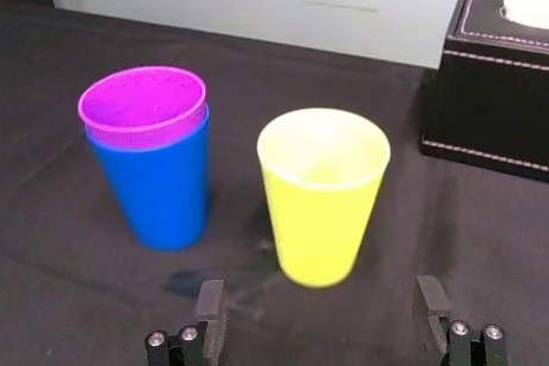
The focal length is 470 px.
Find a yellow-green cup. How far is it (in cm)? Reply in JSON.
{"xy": [324, 157], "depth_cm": 26.0}
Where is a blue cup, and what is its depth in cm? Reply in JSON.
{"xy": [158, 184], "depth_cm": 23.8}
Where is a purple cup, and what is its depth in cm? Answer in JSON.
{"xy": [142, 108], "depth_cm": 27.2}
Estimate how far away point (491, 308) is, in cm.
24.6
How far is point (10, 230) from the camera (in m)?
0.288
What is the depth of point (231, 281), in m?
0.259
